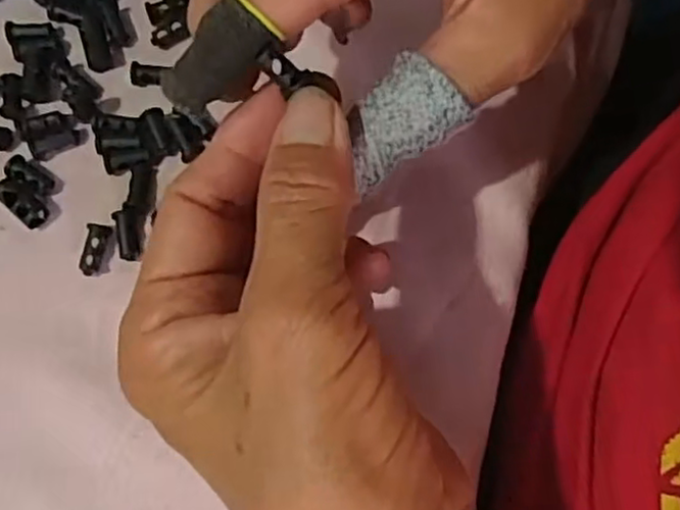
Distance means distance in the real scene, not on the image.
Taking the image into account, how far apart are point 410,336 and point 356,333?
3.20 inches

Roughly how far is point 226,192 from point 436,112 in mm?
59

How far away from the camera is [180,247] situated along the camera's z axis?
181 mm

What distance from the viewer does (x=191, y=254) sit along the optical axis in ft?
0.595

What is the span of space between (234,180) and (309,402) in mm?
68

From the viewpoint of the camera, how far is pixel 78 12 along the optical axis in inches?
10.23

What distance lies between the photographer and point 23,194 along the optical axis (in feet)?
0.784

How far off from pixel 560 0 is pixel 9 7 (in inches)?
7.88

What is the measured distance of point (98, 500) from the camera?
0.719 ft

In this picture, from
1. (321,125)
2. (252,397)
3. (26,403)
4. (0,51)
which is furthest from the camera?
(0,51)

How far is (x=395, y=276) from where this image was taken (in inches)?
9.25

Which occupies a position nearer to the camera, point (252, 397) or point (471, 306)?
point (252, 397)

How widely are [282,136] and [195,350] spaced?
0.182 feet

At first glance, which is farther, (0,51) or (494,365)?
(0,51)

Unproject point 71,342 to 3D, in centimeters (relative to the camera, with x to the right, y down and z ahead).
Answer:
(-8.6, 2.8, 23.1)

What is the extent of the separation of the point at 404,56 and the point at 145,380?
0.104 metres

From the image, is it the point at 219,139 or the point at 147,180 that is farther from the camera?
the point at 147,180

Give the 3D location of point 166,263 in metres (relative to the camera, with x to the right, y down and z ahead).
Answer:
(-0.044, 0.002, 0.180)

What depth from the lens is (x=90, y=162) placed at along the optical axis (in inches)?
9.75

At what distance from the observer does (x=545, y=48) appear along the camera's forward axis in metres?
0.188

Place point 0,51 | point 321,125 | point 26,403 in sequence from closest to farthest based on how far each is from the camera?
point 321,125
point 26,403
point 0,51

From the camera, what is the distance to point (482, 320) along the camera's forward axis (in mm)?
234

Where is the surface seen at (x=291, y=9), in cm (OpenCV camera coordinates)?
(-1.2, -5.9, 16.7)
